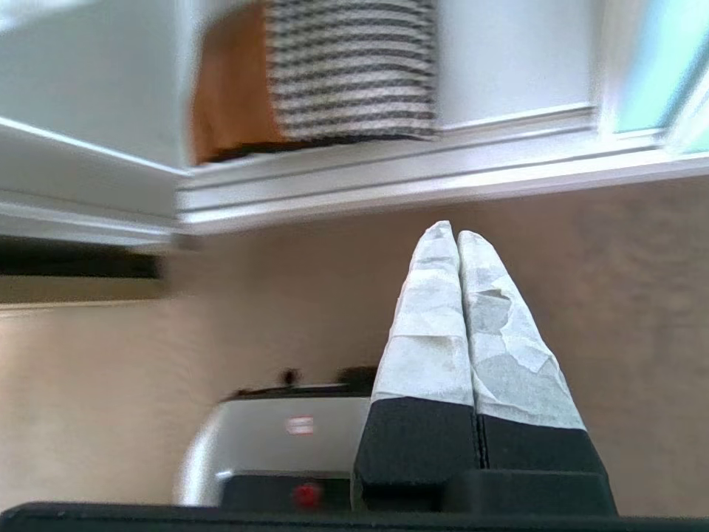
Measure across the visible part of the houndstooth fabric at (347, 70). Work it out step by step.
True span ~ 23.9 cm
Edge pixels: (268, 70), (434, 70)
Span in the image = 434 - 268 = 166 px
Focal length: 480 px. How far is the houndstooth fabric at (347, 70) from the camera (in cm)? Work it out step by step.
Depth = focal length * true span / span in the image = 480 * 23.9 / 166 = 69.1 cm
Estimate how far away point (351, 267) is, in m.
0.851
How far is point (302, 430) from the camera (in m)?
0.589
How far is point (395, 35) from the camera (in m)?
0.641
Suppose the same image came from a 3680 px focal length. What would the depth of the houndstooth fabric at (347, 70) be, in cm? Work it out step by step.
Depth = focal length * true span / span in the image = 3680 * 23.9 / 166 = 529.8 cm
